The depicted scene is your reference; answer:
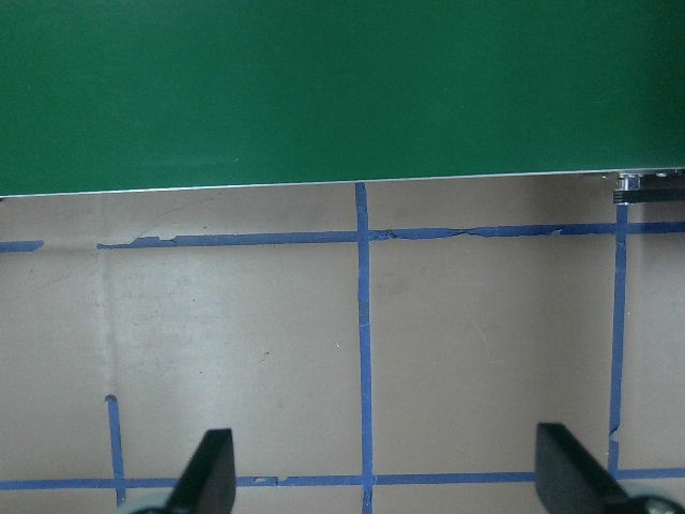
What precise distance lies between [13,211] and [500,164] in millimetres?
440

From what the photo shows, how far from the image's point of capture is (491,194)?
0.454 m

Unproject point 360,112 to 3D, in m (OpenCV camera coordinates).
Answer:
(0.012, -0.110, 0.380)

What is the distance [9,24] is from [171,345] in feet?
0.972

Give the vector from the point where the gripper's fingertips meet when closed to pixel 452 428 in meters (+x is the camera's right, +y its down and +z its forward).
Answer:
(0.092, 0.108, 0.320)

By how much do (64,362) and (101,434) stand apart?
0.260 feet

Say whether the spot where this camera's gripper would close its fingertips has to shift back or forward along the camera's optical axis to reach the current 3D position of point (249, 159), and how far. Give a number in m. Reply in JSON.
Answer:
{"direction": "forward", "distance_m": 0.226}

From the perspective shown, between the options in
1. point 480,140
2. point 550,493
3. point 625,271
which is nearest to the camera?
point 550,493

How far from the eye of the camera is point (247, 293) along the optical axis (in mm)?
470

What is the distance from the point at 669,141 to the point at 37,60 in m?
0.486

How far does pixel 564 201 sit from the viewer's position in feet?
1.487

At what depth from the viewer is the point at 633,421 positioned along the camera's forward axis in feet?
1.560

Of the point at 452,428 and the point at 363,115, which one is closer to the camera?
the point at 363,115

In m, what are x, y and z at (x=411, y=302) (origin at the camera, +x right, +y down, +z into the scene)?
(0.063, 0.043, 0.467)

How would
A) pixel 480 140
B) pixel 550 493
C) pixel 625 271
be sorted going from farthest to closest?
pixel 625 271 > pixel 480 140 > pixel 550 493

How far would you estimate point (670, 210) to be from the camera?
0.452 meters

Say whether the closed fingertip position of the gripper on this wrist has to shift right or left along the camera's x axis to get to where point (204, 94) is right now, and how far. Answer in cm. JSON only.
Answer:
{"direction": "left", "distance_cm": 11.9}

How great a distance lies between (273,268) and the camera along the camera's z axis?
1.531 ft

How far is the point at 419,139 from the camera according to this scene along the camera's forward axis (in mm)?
381

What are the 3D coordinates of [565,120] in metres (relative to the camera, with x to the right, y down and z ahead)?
(0.167, -0.103, 0.376)

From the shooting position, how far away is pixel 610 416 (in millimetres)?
476

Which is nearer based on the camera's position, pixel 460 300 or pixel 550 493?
pixel 550 493

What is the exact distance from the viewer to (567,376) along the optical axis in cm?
47.2

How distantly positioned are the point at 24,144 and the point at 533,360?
1.560ft

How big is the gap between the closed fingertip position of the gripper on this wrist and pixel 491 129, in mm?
286

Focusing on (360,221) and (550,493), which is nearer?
(550,493)

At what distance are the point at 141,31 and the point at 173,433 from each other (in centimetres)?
36.1
